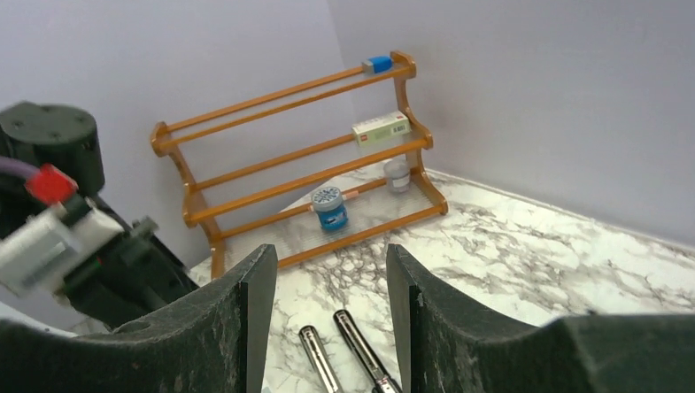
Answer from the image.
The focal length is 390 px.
the surface at column 167, row 242 depth value (inches) = 32.8
the surface at column 505, row 20 z-depth (inches) = 24.9
the surface at column 475, row 164 depth value (inches) = 33.3
